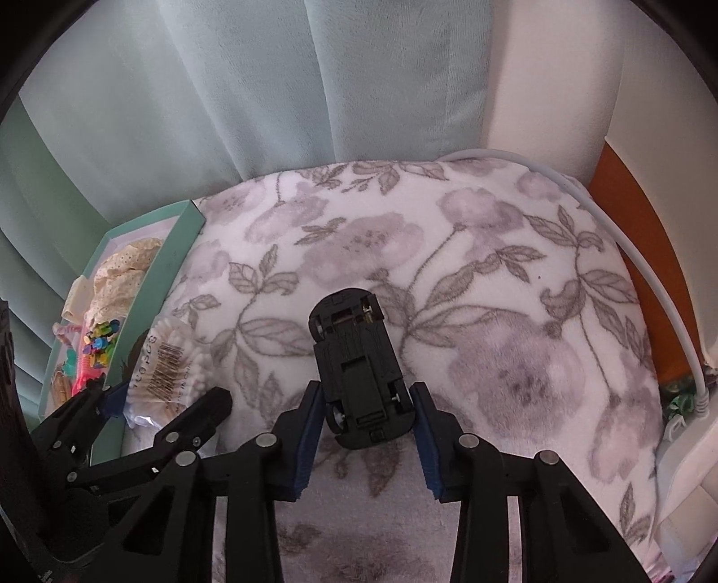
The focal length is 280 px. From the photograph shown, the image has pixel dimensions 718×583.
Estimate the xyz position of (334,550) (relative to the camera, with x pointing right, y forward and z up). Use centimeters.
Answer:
(-1.4, 9.7, -11.3)

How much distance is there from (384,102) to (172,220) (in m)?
0.250

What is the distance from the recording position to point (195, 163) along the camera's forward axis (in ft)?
0.715

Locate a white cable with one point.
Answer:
(652, 277)

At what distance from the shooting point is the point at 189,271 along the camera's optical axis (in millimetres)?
208

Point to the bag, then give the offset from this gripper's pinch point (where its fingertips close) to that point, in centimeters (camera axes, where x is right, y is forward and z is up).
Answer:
(166, 359), offset (-12.0, 0.5, 1.0)

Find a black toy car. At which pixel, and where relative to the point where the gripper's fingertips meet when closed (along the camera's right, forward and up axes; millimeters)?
[357,363], offset (-4, -17, 17)

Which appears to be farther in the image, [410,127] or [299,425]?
[410,127]

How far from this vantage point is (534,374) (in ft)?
0.390

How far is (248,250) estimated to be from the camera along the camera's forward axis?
0.201 metres

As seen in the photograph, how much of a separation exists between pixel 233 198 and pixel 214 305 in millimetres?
127

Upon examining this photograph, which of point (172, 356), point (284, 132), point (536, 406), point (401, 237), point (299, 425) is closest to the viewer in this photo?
point (299, 425)

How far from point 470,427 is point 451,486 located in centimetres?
5.9

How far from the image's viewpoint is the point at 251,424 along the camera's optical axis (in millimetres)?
136

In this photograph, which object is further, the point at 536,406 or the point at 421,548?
the point at 536,406

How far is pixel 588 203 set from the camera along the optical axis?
106mm

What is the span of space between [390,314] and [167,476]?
129 mm

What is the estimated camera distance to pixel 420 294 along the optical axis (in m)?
0.153

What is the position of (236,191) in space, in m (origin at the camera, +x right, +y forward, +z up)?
(-0.131, 0.241, 0.128)

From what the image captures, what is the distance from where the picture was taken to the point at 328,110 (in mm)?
176
